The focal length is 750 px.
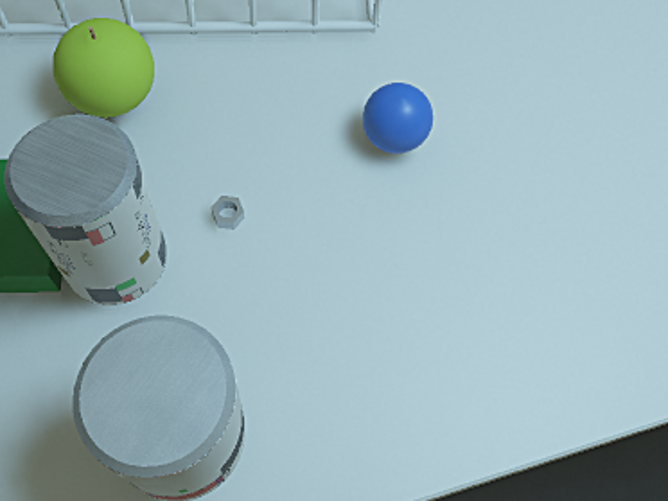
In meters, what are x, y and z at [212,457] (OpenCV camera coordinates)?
(-0.056, 0.095, 0.351)

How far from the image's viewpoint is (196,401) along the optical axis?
340 mm

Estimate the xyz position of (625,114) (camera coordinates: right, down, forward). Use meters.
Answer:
(0.216, -0.101, 0.554)

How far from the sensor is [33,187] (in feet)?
1.20

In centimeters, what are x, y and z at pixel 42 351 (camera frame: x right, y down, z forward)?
(-17.8, 6.1, 45.6)

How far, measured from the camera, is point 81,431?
0.33m

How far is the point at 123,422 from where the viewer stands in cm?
33.5

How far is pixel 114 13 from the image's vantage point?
0.56 m

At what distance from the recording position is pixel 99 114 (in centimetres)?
49.9

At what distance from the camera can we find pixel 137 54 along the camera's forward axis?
0.49 m

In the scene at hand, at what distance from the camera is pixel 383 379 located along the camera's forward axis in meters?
0.46

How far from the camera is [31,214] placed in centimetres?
36.2

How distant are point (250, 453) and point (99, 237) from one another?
0.508 feet

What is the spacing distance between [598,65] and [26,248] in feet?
1.42

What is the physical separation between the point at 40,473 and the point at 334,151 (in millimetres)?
276
